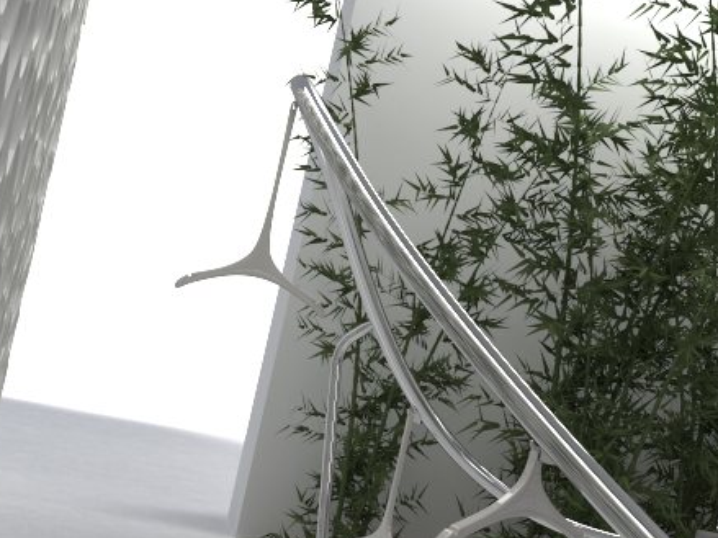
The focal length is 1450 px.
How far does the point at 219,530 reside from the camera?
735cm

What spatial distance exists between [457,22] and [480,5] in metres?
0.14

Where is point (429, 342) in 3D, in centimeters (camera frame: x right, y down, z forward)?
(36, 37, 733)

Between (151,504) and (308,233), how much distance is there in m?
1.76

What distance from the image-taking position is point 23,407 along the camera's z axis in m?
9.40

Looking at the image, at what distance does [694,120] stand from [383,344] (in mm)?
2592

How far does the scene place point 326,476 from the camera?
5.07 m

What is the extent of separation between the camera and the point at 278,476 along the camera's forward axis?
23.8 ft

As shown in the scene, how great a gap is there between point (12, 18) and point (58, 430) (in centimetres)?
700

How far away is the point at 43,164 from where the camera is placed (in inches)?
174

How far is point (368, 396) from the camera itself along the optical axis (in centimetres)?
703

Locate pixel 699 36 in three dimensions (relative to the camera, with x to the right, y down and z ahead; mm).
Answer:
(1771, -1209, 7427)

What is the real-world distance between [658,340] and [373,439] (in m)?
1.44

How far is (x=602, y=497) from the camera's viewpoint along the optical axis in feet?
8.32

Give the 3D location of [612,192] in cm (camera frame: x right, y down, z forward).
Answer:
(121, -37, 687)

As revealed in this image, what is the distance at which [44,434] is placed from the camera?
875cm

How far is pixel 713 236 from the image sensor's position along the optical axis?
682 cm
